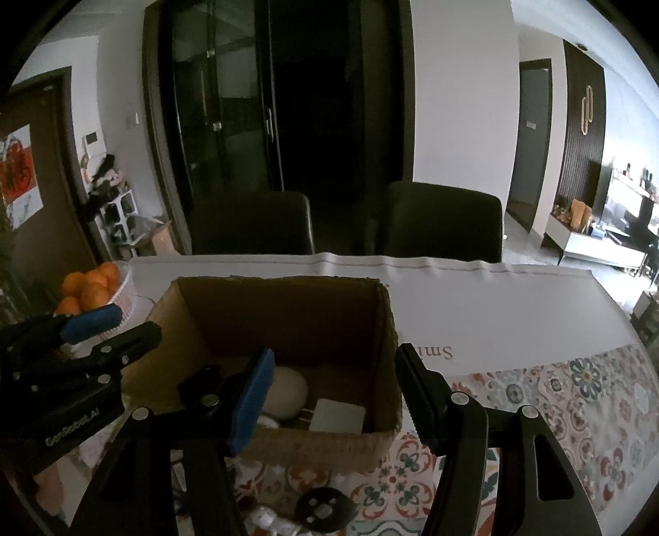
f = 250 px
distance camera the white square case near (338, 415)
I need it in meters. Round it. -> 0.25m
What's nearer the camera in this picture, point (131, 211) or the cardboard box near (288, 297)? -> the cardboard box near (288, 297)
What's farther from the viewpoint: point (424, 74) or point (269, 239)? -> point (424, 74)
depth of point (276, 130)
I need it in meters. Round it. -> 1.20m
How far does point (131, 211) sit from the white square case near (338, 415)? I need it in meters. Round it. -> 1.98m
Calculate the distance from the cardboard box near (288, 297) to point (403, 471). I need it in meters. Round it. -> 0.23m
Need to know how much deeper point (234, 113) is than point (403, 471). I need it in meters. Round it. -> 0.92m
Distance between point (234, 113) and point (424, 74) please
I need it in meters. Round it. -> 1.04m
